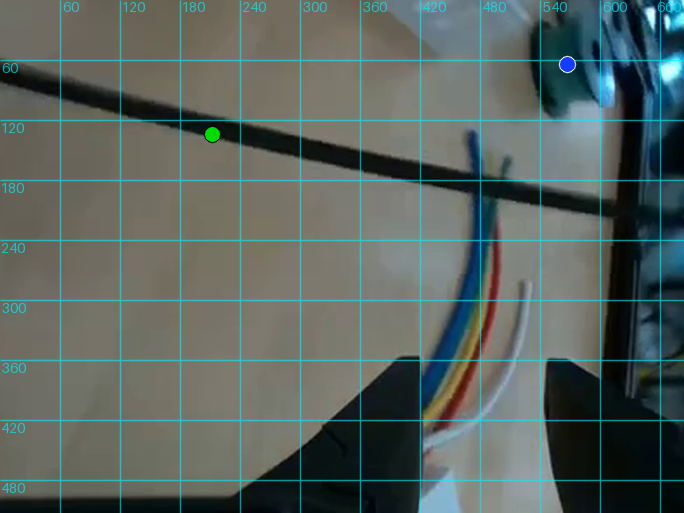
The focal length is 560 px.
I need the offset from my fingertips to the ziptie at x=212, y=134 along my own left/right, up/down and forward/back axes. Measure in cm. left 7.2 cm / up 4.0 cm / forward 6.8 cm
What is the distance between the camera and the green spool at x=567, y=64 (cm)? 36.4 cm
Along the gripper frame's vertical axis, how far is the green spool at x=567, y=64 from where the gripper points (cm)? up 6.1 cm
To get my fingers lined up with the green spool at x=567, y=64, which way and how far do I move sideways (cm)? right 8.1 cm
